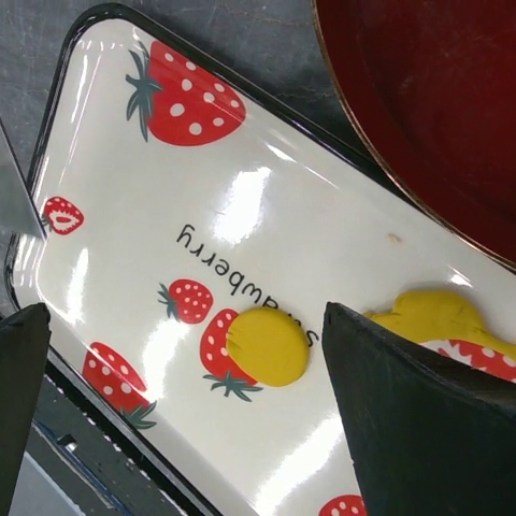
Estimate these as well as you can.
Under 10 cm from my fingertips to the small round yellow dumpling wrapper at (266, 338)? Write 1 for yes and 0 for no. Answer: 0
